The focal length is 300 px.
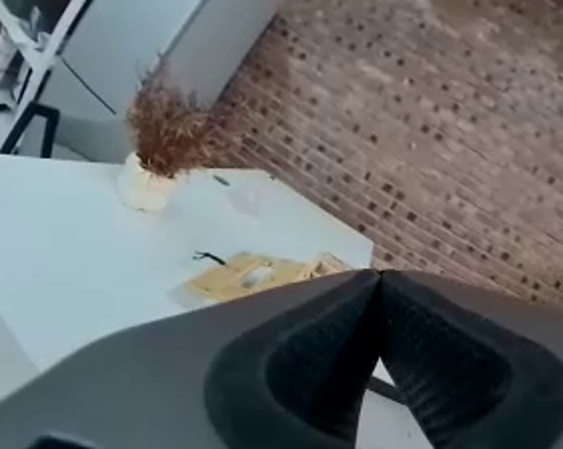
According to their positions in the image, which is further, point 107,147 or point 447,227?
point 447,227

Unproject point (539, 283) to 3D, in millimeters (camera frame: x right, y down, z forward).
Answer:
(1308, 421, 1291)

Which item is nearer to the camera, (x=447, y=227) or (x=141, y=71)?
(x=141, y=71)

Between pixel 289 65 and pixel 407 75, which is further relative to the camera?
pixel 289 65

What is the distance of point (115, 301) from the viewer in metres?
0.39

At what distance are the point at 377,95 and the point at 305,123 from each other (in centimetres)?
39.3

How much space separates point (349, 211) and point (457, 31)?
1111 mm

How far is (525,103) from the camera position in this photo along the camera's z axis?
1115 mm

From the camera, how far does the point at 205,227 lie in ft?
2.23

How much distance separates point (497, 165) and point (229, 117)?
56.05 inches

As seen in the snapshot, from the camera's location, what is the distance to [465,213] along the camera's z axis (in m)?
1.33

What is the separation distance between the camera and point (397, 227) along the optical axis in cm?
143.8

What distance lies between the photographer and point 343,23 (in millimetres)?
1302

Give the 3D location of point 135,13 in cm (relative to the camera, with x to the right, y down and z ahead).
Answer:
(-62.2, -74.6, 98.8)

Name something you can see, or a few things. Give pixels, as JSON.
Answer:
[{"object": "box", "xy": [327, 267]}]

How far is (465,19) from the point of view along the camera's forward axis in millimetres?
1106

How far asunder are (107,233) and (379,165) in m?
1.22

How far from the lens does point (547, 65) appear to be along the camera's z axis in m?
1.02
